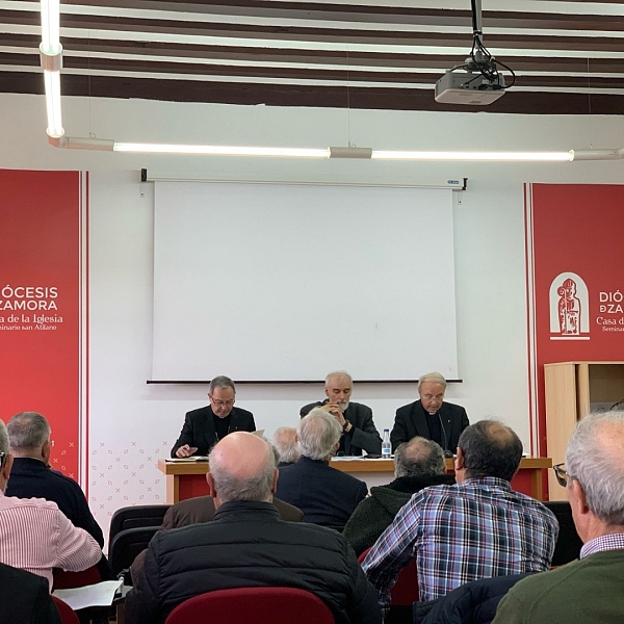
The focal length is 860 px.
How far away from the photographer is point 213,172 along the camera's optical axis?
7617 mm

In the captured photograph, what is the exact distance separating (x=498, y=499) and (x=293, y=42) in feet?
16.7

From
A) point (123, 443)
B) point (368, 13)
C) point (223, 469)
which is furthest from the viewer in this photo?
point (123, 443)

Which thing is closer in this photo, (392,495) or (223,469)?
(223,469)

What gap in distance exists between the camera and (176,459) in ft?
19.2

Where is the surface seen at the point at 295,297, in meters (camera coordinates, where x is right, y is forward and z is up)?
(-0.14, 7.64, 0.13)

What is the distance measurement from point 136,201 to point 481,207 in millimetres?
3178

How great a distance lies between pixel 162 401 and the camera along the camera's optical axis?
740 cm

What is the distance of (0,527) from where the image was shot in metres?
2.57

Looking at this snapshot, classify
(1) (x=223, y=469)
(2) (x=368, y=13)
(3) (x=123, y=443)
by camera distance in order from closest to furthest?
(1) (x=223, y=469) → (2) (x=368, y=13) → (3) (x=123, y=443)

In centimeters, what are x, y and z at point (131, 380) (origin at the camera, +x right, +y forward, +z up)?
(-156, 739, -59)

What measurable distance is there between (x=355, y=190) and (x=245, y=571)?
5.94 m

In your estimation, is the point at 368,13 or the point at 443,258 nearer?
the point at 368,13

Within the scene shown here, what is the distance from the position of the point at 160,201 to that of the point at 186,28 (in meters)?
1.62

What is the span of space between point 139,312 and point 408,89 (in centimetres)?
323

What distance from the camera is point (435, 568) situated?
2.63 metres

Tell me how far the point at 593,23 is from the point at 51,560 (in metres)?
5.61

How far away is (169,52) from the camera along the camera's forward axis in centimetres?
693

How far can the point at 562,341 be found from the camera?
7.98m

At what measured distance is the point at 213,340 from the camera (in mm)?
7473

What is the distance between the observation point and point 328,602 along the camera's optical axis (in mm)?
2227

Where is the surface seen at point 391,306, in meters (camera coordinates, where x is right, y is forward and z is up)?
(0.72, 7.75, 0.05)
